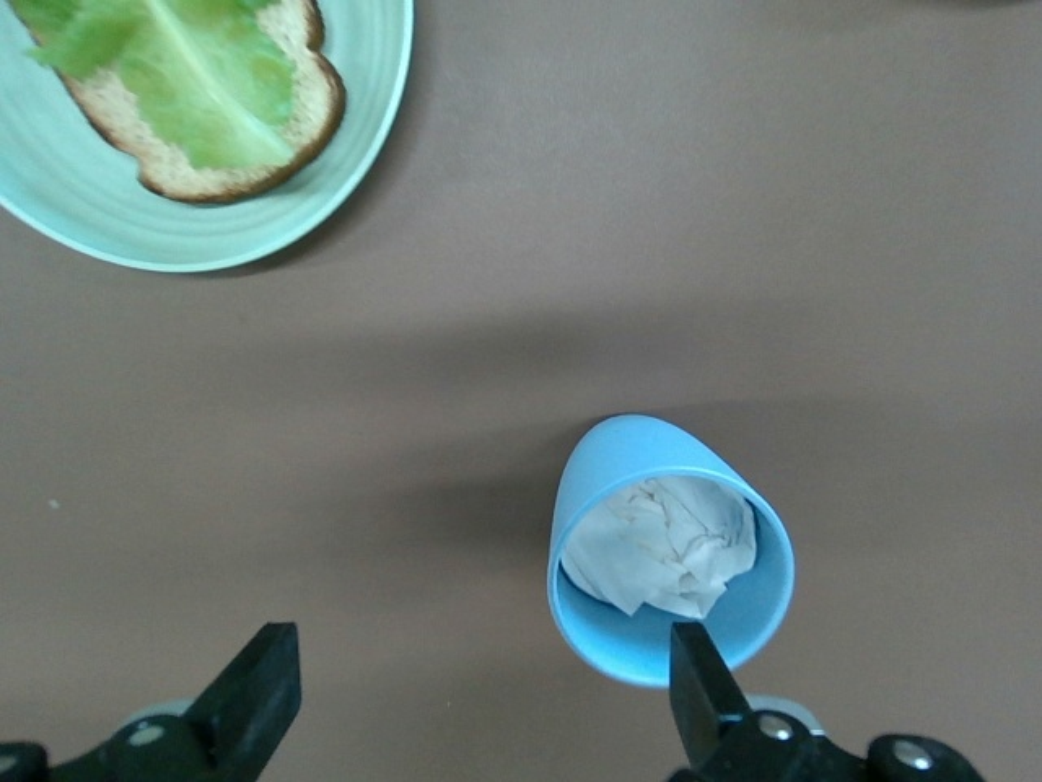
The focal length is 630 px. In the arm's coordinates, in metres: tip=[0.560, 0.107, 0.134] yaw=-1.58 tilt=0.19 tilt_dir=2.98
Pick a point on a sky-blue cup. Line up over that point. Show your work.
Sky-blue cup: at (627, 448)
Spot straight below the gripper: (512, 449)
Offset right in the picture ≈ 0.047 m
Offset up in the picture ≈ 0.021 m
Picture right, in the arm's axes = (cos(yaw), sin(yaw)) = (cos(-1.58), sin(-1.58)) = (-0.009, -1.000)
Picture up, in the arm's axes = (-sin(yaw), cos(yaw)) = (1.000, -0.009)
Move = offset right × picture right + offset up × picture up = 0.047 × (-0.009, -1.000) + 0.021 × (1.000, -0.009) = (0.021, -0.047) m
Target = tip + move = (0.560, 0.107) + (0.021, -0.047) = (0.581, 0.060) m
Distance to move = √(0.021² + (-0.047)²) = 0.051 m
Lined up before moving (within 0.02 m)? 0.051 ≥ 0.02, so no
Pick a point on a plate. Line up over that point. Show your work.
Plate: at (67, 183)
Spot straight below the gripper: (512, 449)
Offset right in the picture ≈ -0.182 m
Offset up in the picture ≈ 0.123 m
Picture right, in the arm's axes = (cos(yaw), sin(yaw)) = (cos(-1.58), sin(-1.58)) = (-0.009, -1.000)
Picture up, in the arm's axes = (-sin(yaw), cos(yaw)) = (1.000, -0.009)
Move = offset right × picture right + offset up × picture up = -0.182 × (-0.009, -1.000) + 0.123 × (1.000, -0.009) = (0.125, 0.181) m
Target = tip + move = (0.560, 0.107) + (0.125, 0.181) = (0.685, 0.288) m
Distance to move = √(0.125² + 0.181²) = 0.220 m
Lined up before moving (within 0.02 m)? 0.220 ≥ 0.02, so no
